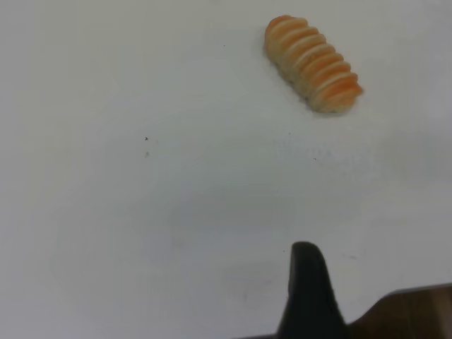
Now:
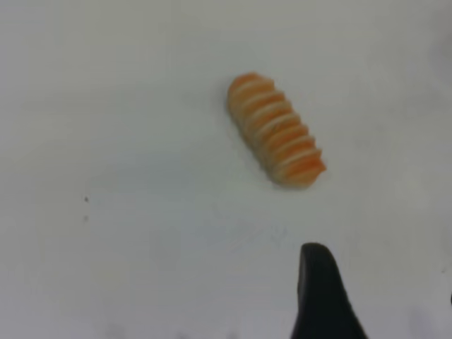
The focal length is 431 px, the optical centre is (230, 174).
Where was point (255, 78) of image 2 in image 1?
[288, 18]
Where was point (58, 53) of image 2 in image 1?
[111, 21]
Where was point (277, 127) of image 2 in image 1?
[312, 57]
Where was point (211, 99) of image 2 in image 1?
[249, 46]
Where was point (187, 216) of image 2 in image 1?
[235, 146]
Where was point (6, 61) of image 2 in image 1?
[68, 33]
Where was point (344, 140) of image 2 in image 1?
[380, 68]
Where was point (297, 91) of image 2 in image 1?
[331, 30]
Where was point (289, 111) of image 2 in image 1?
[323, 43]
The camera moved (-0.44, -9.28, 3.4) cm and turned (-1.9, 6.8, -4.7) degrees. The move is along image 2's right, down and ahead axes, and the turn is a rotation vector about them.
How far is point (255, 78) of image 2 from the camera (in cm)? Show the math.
Same point in image 1: (288, 18)
Lens distortion: small
Without the rotation = (288, 18) rotated by (1.9, -6.8, 4.7) degrees = (250, 7)
Shift in y = 7 - 78 = -71 px
Pixels from centre = 7 - 174 = -167 px
Depth = (focal length * move down - pixels from centre * move ahead) / shift = (431 * (-9.28) - (-167) * 3.4) / (-71) = (-3999.68 - (-567.8)) / (-71) = -3431.88 / (-71) = 48.3 cm
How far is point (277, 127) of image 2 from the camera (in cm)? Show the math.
Same point in image 1: (312, 57)
Lens distortion: small
Without the rotation = (312, 57) rotated by (1.9, -6.8, 4.7) degrees = (270, 49)
Shift in y = 49 - 127 = -78 px
Pixels from centre = 49 - 174 = -125 px
Depth = (focal length * move down - pixels from centre * move ahead) / shift = (431 * (-9.28) - (-125) * 3.4) / (-78) = (-3999.68 - (-425)) / (-78) = -3574.68 / (-78) = 45.8 cm
